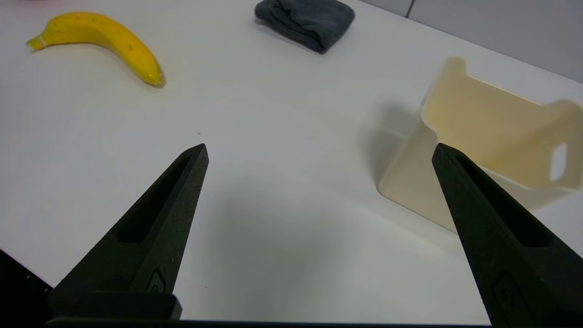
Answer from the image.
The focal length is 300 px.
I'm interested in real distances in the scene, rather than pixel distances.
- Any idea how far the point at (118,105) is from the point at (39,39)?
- 15.9cm
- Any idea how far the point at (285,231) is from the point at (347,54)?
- 28.9cm
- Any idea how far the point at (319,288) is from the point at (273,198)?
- 9.9cm
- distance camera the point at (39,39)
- 39.1cm
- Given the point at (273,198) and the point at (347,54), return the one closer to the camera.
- The point at (273,198)
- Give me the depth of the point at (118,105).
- 36.0cm
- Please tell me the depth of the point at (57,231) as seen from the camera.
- 27.8cm
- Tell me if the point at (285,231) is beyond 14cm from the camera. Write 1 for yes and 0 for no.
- 1
